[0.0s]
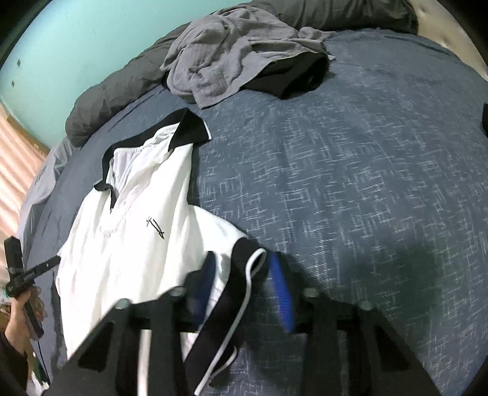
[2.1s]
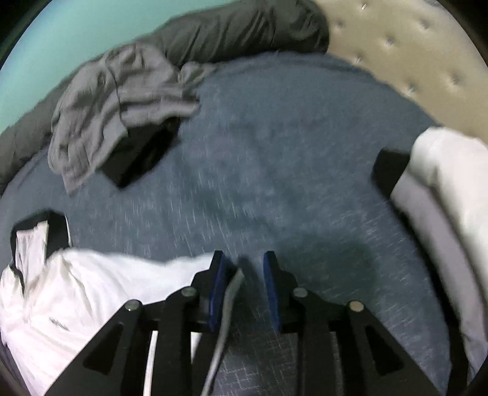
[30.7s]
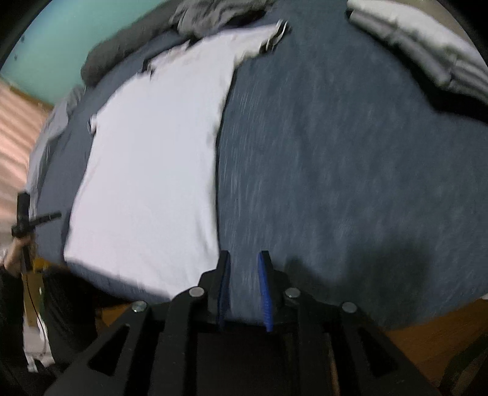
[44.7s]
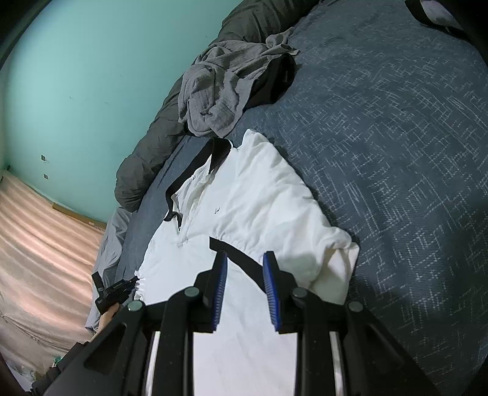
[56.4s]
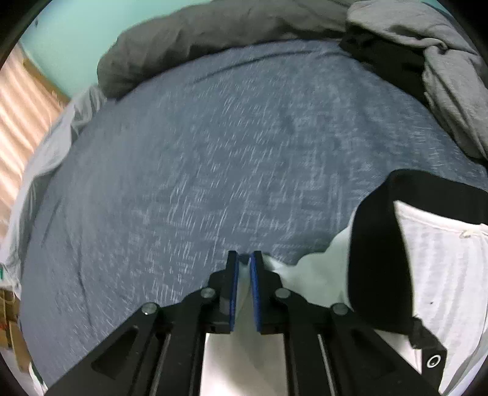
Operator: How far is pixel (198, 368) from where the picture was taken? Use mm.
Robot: Somewhere near 39mm.
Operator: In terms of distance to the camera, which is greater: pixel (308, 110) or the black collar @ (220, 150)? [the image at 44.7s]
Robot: The black collar @ (220, 150) is deeper.
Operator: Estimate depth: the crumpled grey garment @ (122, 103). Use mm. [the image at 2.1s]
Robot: Roughly 296mm.
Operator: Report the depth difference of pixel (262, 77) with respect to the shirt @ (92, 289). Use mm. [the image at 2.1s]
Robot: By about 213mm.
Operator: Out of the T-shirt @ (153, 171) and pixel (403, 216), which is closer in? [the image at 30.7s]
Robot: It's pixel (403, 216).
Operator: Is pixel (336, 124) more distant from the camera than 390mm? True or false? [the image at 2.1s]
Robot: False.
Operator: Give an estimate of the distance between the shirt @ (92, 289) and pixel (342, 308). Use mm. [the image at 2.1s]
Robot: 219mm
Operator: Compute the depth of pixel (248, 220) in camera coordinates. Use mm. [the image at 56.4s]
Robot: 144mm, roughly.
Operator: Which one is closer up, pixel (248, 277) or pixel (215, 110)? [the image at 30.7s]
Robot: Pixel (248, 277) is closer.
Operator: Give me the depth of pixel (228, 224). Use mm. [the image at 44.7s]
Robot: It's roughly 235mm from the lens.
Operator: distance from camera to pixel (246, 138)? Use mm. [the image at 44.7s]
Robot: That's 256mm.
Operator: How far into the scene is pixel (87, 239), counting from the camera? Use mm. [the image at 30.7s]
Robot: Roughly 301mm from the viewpoint.
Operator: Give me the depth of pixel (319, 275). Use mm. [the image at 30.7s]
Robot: Roughly 147mm.
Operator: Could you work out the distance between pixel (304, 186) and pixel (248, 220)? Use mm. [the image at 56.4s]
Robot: Just about 53mm.
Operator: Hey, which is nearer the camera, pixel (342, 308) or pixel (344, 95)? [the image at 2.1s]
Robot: Pixel (342, 308) is closest.
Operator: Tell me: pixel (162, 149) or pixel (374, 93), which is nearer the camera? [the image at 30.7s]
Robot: Pixel (374, 93) is nearer the lens.
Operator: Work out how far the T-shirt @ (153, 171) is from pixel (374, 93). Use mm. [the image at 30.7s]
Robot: It comes to 343mm.
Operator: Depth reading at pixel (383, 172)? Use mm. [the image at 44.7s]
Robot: Approximately 113mm.
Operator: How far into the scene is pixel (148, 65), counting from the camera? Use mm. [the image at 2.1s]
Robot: Approximately 340mm.
